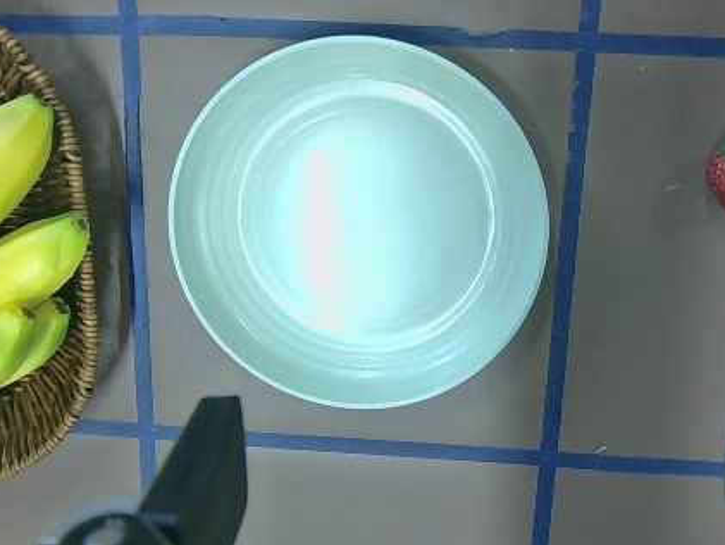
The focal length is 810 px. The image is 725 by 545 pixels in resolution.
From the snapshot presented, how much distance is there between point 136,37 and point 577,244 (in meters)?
0.258

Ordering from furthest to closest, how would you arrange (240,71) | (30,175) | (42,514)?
1. (42,514)
2. (240,71)
3. (30,175)

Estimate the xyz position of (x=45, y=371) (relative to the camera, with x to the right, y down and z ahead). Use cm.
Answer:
(-17.7, 5.5, 47.3)

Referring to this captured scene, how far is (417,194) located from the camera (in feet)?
1.392

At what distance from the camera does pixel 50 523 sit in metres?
0.529

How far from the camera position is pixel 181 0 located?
1.369 feet

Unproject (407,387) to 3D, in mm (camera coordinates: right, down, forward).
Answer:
(25, 62, 442)

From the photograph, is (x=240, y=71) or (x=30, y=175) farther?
(x=240, y=71)

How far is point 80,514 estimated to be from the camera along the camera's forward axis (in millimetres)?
525

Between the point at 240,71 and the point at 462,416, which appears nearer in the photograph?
the point at 240,71

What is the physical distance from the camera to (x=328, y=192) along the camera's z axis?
430 mm

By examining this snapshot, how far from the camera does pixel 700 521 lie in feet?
1.542

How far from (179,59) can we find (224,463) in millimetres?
333

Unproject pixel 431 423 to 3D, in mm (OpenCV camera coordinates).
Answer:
(40, 87, 473)

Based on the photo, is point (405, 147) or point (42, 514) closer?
point (405, 147)

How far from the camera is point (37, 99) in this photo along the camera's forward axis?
39.6cm

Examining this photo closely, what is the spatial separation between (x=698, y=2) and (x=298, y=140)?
0.214m

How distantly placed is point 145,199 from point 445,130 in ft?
0.559

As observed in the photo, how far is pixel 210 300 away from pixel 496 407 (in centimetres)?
17.1

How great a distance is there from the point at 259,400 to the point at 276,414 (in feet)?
0.043

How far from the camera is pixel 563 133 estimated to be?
41.1 centimetres

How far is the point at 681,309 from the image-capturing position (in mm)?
431

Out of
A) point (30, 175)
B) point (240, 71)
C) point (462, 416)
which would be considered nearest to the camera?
point (30, 175)
